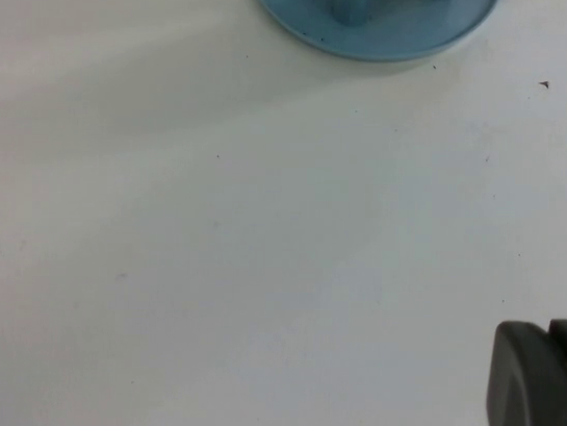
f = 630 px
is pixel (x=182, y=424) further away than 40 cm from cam no
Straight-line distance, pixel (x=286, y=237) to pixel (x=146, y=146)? approximately 11.1 cm
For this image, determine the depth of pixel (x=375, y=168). approximately 39.3 cm
